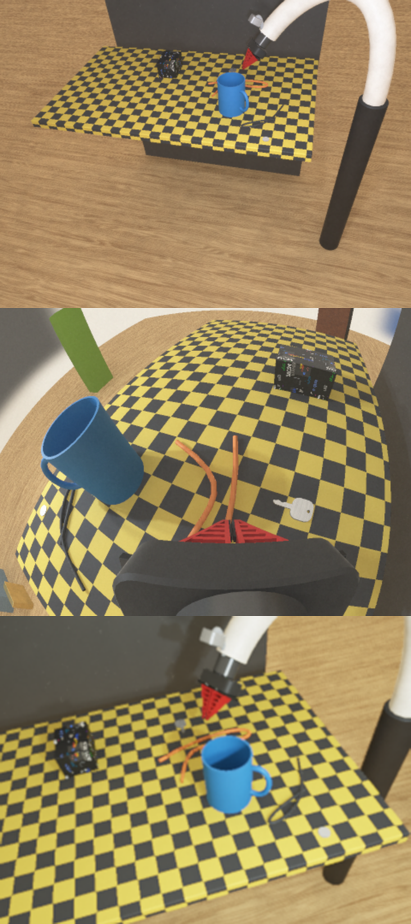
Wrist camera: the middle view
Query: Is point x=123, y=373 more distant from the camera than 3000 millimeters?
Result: No
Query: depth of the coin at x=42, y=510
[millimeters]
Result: 250 millimeters
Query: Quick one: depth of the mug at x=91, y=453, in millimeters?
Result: 162 millimeters
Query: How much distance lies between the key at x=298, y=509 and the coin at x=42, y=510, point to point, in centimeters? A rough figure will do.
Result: 41 centimeters
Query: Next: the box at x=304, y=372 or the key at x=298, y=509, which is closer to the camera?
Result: The key
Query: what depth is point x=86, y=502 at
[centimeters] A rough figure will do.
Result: 24 centimeters
